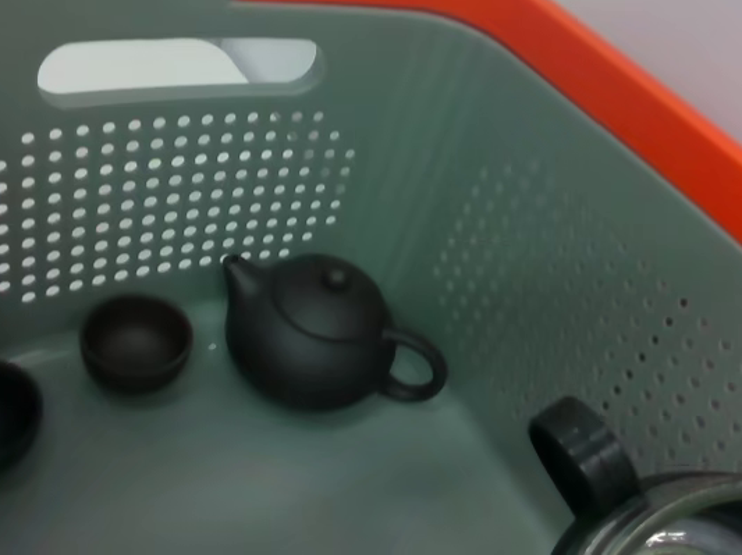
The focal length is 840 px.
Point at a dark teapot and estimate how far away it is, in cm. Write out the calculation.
Pixel: (312, 338)
Edges: (334, 257), (337, 406)
Size in pixels = √((337 - 334)² + (406 - 257)²) = 149 px
Physical size ≈ 6.8 cm
Distance from the camera = focal length · physical size / size in pixels = 840 · 6.8 / 149 = 38.3 cm
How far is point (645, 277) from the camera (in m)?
0.32
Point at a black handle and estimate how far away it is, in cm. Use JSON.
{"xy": [403, 391], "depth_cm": 41.3}
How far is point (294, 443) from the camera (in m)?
0.39
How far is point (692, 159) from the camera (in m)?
0.30
